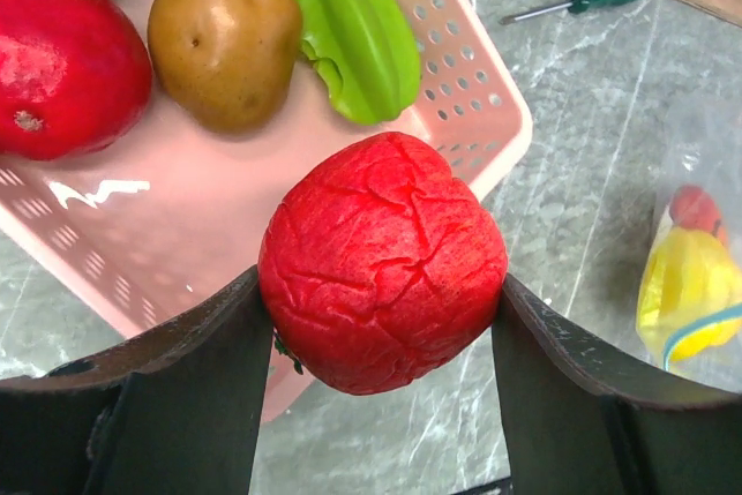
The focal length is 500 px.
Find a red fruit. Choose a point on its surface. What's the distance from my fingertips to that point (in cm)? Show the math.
Where the fingertips would meet: pixel (387, 279), depth: about 14.9 cm
Red fruit: pixel (383, 263), depth: about 11.2 cm
Forward = object depth - fingertip depth = 11.2 - 14.9 = -3.7 cm
Right of the fingertips: about 0.1 cm
Down from the fingertips: about -0.8 cm
Distance = sqrt(forward^2 + right^2 + down^2) = sqrt((-3.7)^2 + 0.1^2 + (-0.8)^2) = 3.8 cm
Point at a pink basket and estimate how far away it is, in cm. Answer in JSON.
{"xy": [139, 218], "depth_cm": 24.4}
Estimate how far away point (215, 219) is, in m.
0.26
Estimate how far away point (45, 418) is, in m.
0.05
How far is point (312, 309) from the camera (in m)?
0.11
